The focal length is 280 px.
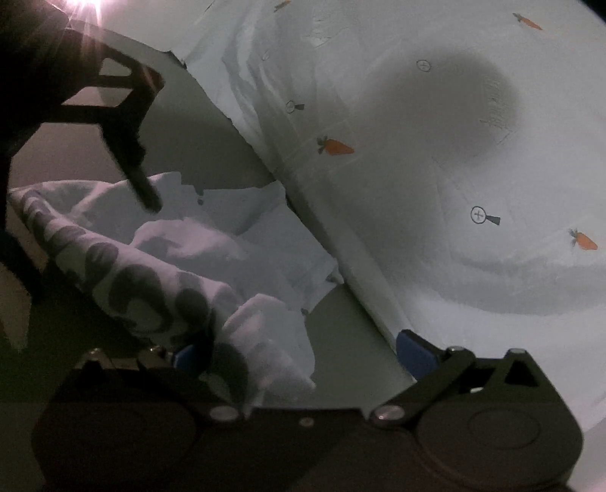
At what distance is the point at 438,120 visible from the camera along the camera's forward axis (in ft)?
1.217

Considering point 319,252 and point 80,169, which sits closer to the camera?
point 80,169

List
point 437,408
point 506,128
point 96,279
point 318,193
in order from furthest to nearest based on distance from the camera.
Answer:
point 318,193
point 506,128
point 96,279
point 437,408

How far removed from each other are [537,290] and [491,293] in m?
0.087

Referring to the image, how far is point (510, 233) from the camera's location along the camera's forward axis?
1.133 feet

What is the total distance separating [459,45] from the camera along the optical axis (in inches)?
12.51

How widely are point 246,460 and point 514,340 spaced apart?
1.624 feet

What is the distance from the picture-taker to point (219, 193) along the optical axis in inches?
14.40

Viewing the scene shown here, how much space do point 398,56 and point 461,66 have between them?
114 mm

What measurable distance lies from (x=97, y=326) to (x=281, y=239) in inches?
9.42

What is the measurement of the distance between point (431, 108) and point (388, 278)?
0.292 meters

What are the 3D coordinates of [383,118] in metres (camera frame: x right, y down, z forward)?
(0.120, -0.232, 0.407)

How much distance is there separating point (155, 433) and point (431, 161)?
1.471ft

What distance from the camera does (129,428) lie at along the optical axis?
0.043 meters

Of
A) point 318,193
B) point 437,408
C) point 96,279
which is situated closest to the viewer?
point 437,408

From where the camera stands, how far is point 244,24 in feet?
1.643

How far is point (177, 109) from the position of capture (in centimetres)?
43.0

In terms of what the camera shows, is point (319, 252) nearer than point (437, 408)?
No

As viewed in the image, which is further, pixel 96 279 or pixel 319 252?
pixel 319 252

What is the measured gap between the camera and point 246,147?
0.558m

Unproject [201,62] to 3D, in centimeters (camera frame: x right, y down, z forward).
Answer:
(-29.0, -53.5, 57.7)

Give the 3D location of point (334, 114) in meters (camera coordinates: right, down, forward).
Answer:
(0.044, -0.253, 0.437)

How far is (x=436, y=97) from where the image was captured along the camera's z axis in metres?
0.365
